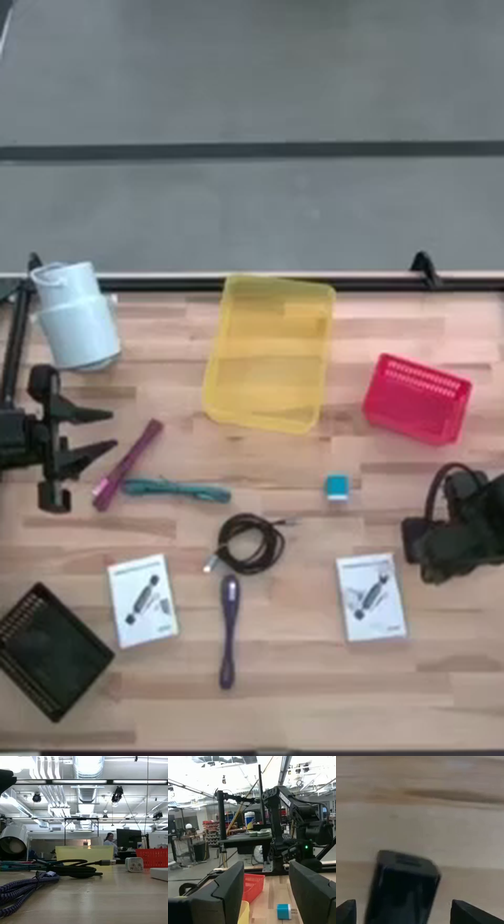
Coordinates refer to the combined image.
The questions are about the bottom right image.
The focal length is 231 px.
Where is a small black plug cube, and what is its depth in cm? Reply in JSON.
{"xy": [402, 906], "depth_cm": 12.0}
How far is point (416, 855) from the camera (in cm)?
13.1
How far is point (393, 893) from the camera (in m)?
0.12
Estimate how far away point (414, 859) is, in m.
0.13
